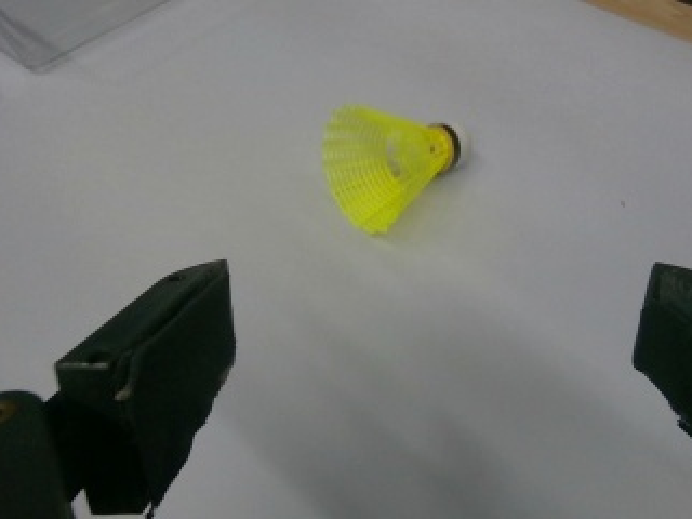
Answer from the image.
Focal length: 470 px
### In terms of distance to the camera, which is greater: the spot at column 100, row 472 or the shuttlecock near column 394, row 165?
a) the shuttlecock near column 394, row 165 b) the spot at column 100, row 472
a)

### How far does the camera sit from the spot at column 137, row 394?
a) 1 cm b) 3 cm c) 2 cm d) 6 cm
d)

### the camera and the spot at column 530, row 74 less than 10 cm apart?
a) No b) Yes
a)

### Find the distance between the spot at column 305, row 487 and the camera.
a) 10 cm b) 5 cm c) 36 cm d) 19 cm
d)

